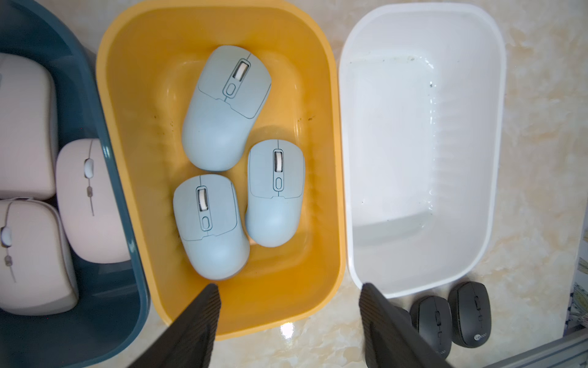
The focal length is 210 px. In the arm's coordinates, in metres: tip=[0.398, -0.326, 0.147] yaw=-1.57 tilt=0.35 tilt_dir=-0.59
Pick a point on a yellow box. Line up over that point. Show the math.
Yellow box: pixel (317, 128)
Spot straight below the gripper: (270, 216)
Gap right in the picture ≈ 0.047 m
Gap up in the picture ≈ 0.077 m
Picture right, in the arm's axes = (cos(yaw), sin(yaw)) = (cos(-1.57), sin(-1.57)) = (0.001, -1.000)
Picture up, in the arm's axes = (-sin(yaw), cos(yaw)) = (1.000, 0.001)
Move = gap right × picture right + gap up × picture up = 0.047 × (0.001, -1.000) + 0.077 × (1.000, 0.001) = (0.077, -0.047) m
Target = tip + move = (0.398, -0.326) + (0.077, -0.047) = (0.475, -0.373) m
Distance to move = √(0.077² + (-0.047)²) = 0.090 m
Already lined up (within 0.02 m)? 0.090 ≥ 0.02, so no
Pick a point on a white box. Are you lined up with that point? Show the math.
White box: pixel (414, 160)
Spot straight below the gripper: (270, 216)
Gap right in the picture ≈ 0.184 m
Gap up in the picture ≈ 0.042 m
Picture right, in the arm's axes = (cos(yaw), sin(yaw)) = (cos(-1.57), sin(-1.57)) = (0.001, -1.000)
Picture up, in the arm's axes = (-sin(yaw), cos(yaw)) = (1.000, 0.001)
Move = gap right × picture right + gap up × picture up = 0.184 × (0.001, -1.000) + 0.042 × (1.000, 0.001) = (0.042, -0.184) m
Target = tip + move = (0.398, -0.326) + (0.042, -0.184) = (0.440, -0.510) m
Distance to move = √(0.042² + (-0.184)²) = 0.189 m
Lined up (within 0.02 m)? 0.189 ≥ 0.02, so no
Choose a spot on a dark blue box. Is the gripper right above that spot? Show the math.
Dark blue box: pixel (104, 302)
Spot straight below the gripper: (270, 216)
Gap right in the picture ≈ -0.167 m
Gap up in the picture ≈ -0.084 m
Picture right, in the arm's axes = (cos(yaw), sin(yaw)) = (cos(-1.57), sin(-1.57)) = (0.001, -1.000)
Picture up, in the arm's axes = (-sin(yaw), cos(yaw)) = (1.000, 0.001)
Move = gap right × picture right + gap up × picture up = -0.167 × (0.001, -1.000) + (-0.084) × (1.000, 0.001) = (-0.084, 0.167) m
Target = tip + move = (0.398, -0.326) + (-0.084, 0.167) = (0.314, -0.159) m
Distance to move = √((-0.084)² + 0.167²) = 0.187 m
Lined up (within 0.02 m)? 0.187 ≥ 0.02, so no
